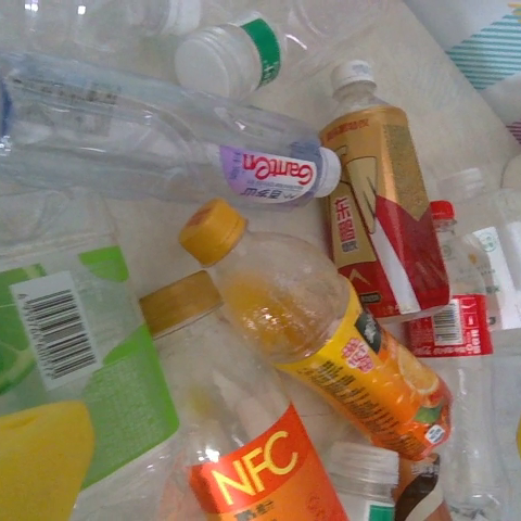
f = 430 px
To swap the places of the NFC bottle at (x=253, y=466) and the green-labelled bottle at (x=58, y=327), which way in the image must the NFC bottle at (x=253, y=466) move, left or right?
left
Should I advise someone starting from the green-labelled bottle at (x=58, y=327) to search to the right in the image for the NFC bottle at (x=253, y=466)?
yes
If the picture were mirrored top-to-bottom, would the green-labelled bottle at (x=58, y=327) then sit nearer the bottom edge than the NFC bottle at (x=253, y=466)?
yes
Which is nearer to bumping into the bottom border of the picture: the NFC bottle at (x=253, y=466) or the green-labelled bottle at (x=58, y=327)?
the NFC bottle
